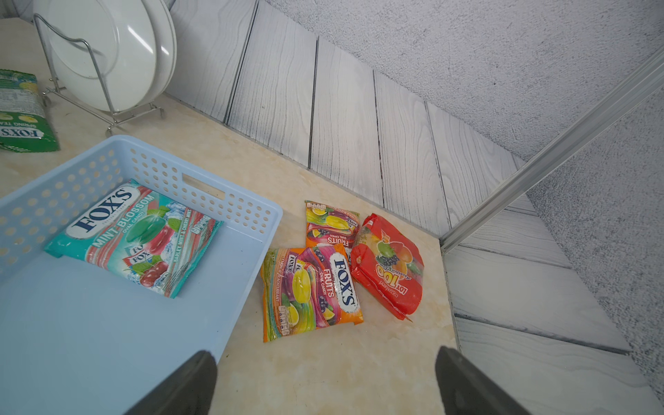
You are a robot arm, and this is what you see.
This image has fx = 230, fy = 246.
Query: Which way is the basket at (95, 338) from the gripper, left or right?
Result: Left, as far as I can tell.
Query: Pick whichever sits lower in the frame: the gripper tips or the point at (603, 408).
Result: In the frame, the point at (603, 408) appears lower than the gripper tips.
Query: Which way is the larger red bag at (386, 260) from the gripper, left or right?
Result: Right, as far as I can tell.
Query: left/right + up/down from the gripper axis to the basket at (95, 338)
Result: To line the gripper up with the basket at (95, 338) in its own frame, it should move 25.2 cm to the left and 12.8 cm down.
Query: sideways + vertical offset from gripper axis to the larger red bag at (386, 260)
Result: The gripper should go 10.3 cm to the right and 15.9 cm down.
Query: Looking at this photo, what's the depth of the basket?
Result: I'd say 25.0 cm.
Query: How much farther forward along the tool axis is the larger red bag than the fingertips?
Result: 28.5 cm from the fingertips.
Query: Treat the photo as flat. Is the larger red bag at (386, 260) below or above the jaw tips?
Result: In the photo, the larger red bag at (386, 260) is above the jaw tips.
